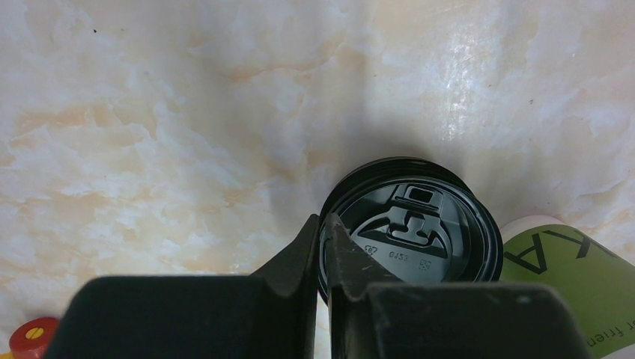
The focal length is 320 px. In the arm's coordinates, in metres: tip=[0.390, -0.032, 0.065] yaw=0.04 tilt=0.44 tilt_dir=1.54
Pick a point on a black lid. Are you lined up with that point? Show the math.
Black lid: at (415, 218)
Spot straight below the gripper: (320, 179)
Offset right in the image ~ 0.046 m
Offset up in the image ~ -0.003 m
Image right, in the arm's axes = (cos(yaw), sin(yaw)) = (cos(0.04), sin(0.04)) = (0.999, 0.040)
Image up, in the arm's axes = (-sin(yaw), cos(yaw)) = (-0.040, 0.999)
Move = offset right * image right + offset up * image up = 0.046 * (0.999, 0.040) + (-0.003) * (-0.040, 0.999) = (0.046, -0.001) m
Target = tip + move = (0.390, -0.032) + (0.046, -0.001) = (0.436, -0.033) m
Length of the move = sqrt(0.046**2 + (-0.001)**2) = 0.046 m
Lined up (within 0.02 m)? 0.046 >= 0.02, so no
